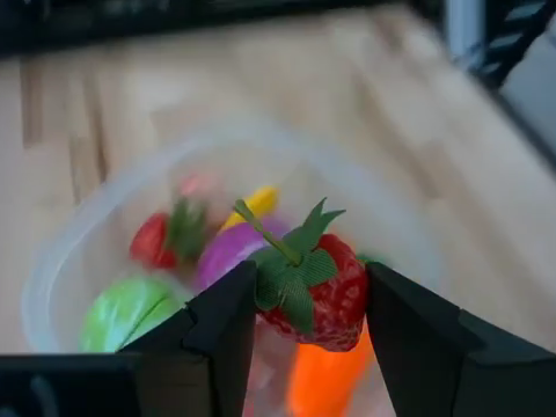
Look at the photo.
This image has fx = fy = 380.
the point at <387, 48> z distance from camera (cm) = 43.3
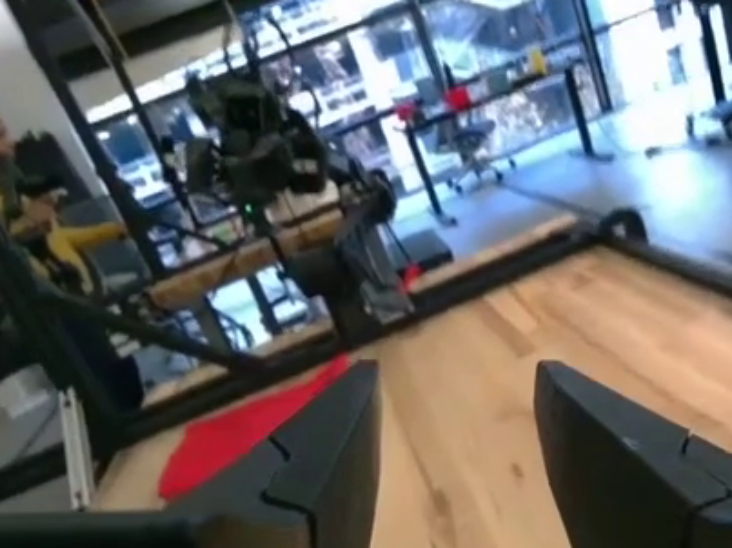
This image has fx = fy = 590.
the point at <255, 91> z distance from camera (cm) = 63.7
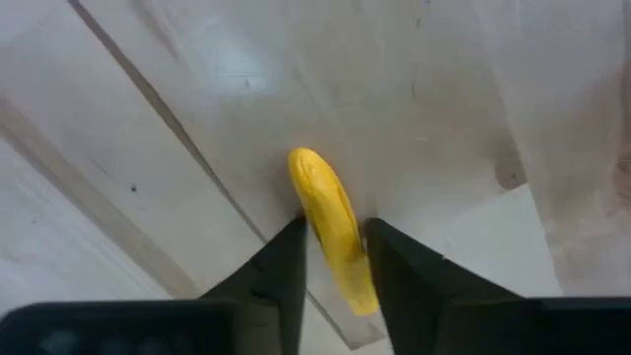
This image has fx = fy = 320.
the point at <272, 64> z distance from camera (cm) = 8.5
